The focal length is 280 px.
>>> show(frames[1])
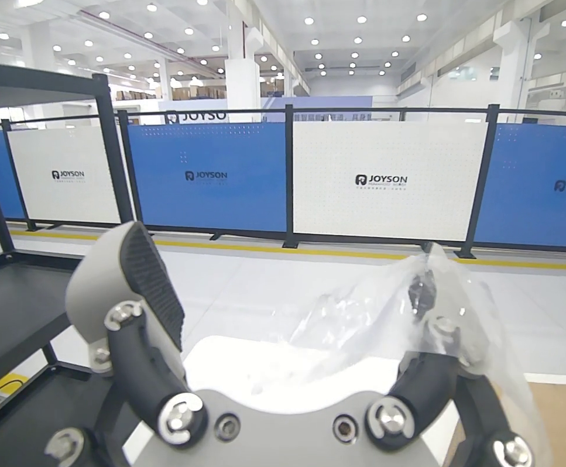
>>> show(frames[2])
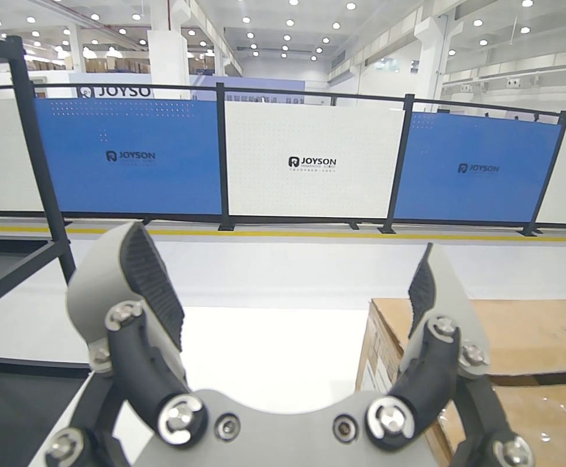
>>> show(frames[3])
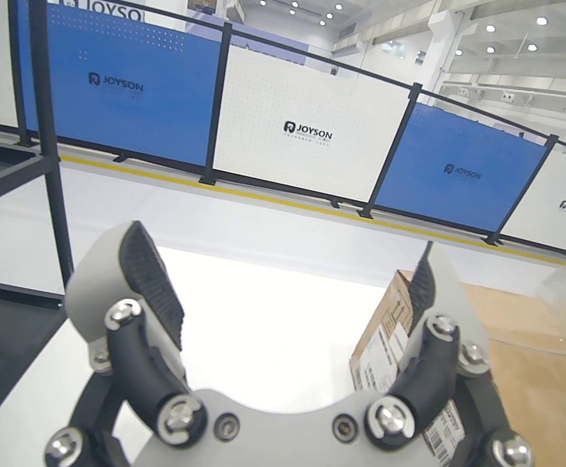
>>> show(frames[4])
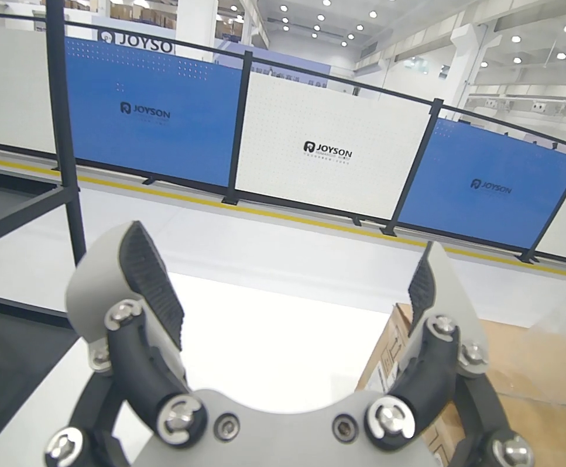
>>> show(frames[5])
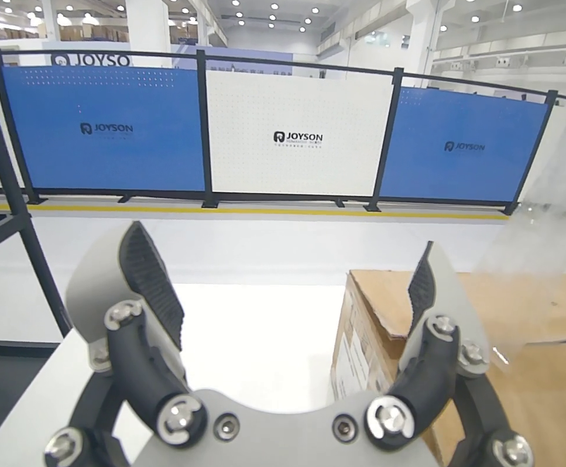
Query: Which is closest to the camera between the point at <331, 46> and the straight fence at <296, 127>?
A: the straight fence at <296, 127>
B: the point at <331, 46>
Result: A
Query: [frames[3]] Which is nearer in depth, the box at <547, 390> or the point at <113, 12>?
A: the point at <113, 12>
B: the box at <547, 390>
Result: B
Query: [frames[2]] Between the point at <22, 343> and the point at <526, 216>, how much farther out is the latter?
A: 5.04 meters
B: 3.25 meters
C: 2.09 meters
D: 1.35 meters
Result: D
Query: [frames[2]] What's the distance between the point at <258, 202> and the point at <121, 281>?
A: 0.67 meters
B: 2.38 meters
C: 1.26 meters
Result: B
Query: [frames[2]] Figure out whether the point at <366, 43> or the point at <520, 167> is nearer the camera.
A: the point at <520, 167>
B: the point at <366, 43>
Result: A
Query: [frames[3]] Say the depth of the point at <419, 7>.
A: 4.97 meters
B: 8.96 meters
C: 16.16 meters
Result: A
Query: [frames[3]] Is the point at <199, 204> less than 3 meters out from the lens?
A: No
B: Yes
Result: B
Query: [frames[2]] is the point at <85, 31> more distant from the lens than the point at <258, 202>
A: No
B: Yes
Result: B
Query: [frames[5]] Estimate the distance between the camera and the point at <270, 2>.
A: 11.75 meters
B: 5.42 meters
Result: B
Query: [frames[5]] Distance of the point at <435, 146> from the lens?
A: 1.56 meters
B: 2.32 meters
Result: B
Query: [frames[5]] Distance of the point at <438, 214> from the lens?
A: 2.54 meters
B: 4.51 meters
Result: A
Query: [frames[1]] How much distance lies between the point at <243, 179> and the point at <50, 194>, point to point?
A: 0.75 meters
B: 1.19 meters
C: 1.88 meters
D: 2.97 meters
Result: C
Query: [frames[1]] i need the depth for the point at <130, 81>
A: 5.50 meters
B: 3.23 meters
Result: A
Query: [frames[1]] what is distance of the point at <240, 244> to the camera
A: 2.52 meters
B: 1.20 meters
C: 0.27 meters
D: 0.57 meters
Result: A
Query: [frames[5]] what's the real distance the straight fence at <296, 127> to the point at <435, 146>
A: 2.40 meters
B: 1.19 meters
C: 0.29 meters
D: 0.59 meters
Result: B
